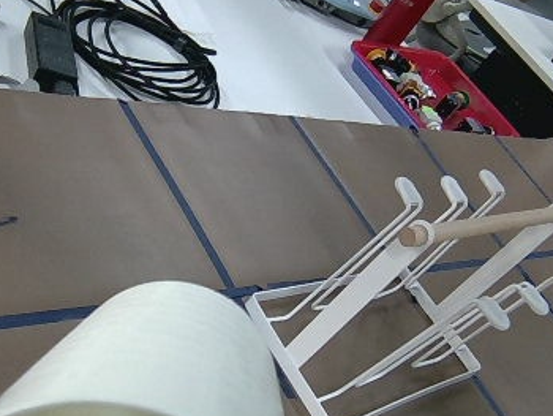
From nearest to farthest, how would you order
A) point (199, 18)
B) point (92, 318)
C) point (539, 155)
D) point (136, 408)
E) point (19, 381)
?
point (136, 408), point (19, 381), point (92, 318), point (199, 18), point (539, 155)

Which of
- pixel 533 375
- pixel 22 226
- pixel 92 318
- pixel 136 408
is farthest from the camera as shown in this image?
pixel 533 375

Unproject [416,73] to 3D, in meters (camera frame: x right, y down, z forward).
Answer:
(0.247, -0.237, 1.332)

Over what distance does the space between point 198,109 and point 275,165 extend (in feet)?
0.33

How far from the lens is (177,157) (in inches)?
27.92

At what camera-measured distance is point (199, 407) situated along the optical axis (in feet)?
0.46

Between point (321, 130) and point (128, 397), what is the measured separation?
79.5 centimetres

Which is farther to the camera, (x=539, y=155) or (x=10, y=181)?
(x=539, y=155)

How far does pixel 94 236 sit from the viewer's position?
1.885 ft

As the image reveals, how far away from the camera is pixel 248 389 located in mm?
163

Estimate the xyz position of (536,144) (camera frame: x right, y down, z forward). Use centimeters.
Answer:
(45.3, -10.9, 131.3)

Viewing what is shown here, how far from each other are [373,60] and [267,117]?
49.6cm

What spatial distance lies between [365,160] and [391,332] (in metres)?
0.28

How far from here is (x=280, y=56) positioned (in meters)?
1.18

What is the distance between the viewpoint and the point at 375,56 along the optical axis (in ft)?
4.28

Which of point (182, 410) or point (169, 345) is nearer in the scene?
point (182, 410)

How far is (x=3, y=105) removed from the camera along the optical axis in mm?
625

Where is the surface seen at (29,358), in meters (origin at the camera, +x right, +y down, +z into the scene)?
(-0.161, 0.097, 0.465)

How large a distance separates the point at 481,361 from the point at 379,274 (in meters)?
0.29

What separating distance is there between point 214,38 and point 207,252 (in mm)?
537

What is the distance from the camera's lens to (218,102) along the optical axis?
0.97 meters

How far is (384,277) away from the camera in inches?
20.04
